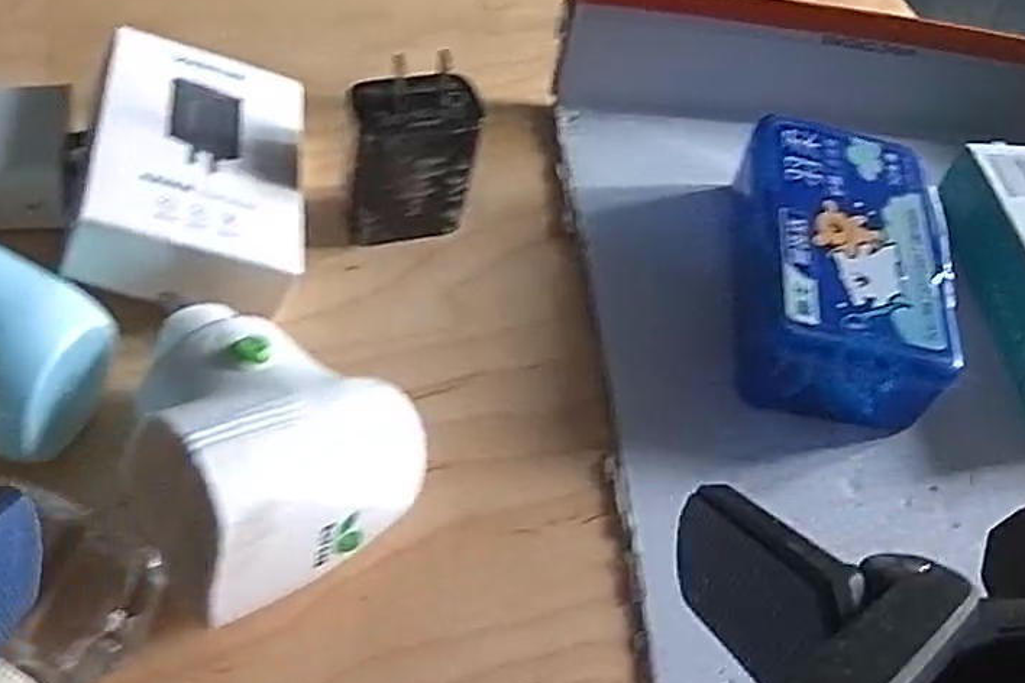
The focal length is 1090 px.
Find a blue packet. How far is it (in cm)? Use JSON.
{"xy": [847, 272], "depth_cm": 27.0}
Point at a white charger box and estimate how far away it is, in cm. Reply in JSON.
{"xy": [188, 171], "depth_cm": 27.6}
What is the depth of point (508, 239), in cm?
31.6
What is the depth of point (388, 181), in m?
0.293
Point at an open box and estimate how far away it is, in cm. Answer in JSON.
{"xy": [862, 29], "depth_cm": 33.2}
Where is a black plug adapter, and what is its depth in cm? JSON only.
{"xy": [416, 159], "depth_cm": 28.8}
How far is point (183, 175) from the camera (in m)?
0.274
